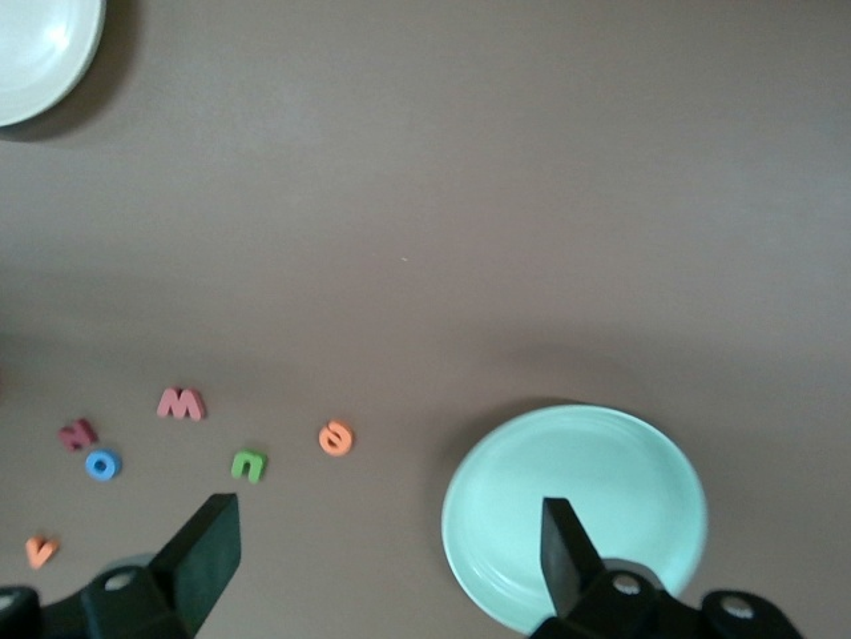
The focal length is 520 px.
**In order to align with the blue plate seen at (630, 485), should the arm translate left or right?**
Right

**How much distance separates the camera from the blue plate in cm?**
About 40.3 centimeters

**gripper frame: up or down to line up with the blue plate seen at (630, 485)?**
Down

